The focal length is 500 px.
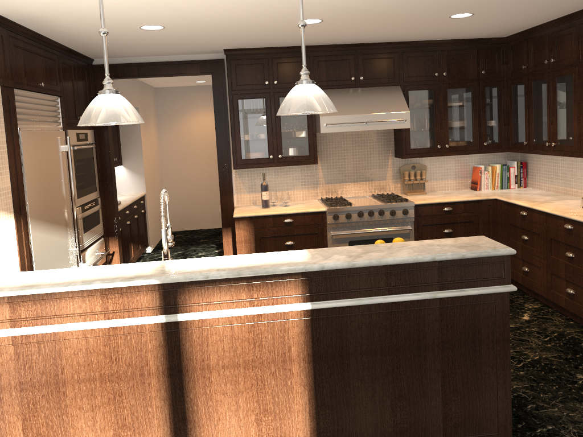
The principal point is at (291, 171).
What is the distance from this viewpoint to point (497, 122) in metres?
5.54

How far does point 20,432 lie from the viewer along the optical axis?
7.62ft

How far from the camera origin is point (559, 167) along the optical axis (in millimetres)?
5158

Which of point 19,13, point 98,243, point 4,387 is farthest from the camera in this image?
point 98,243

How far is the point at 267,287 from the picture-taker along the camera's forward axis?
238 cm

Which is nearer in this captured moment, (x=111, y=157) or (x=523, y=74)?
(x=523, y=74)

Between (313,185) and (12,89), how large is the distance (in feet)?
10.5

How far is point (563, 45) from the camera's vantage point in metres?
4.52

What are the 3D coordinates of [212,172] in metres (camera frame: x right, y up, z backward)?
(-1.44, -0.03, -9.10)

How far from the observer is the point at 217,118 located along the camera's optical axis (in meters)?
5.54

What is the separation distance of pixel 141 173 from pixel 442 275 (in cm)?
584

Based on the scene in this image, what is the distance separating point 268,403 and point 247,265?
0.67 meters

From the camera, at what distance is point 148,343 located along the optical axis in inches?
92.3

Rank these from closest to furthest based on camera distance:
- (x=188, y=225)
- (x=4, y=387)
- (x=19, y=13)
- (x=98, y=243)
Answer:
(x=4, y=387)
(x=19, y=13)
(x=98, y=243)
(x=188, y=225)

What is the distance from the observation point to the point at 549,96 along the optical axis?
15.6ft

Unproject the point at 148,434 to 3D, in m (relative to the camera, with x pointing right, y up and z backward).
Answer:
(-0.68, -1.25, -2.38)

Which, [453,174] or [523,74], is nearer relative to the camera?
[523,74]

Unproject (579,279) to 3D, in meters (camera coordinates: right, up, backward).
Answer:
(2.31, -0.87, -4.03)

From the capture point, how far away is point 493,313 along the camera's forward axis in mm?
2489

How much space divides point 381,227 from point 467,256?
108 inches

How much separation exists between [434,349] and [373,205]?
2.67m

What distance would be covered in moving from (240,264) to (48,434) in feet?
3.86

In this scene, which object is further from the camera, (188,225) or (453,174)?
(188,225)
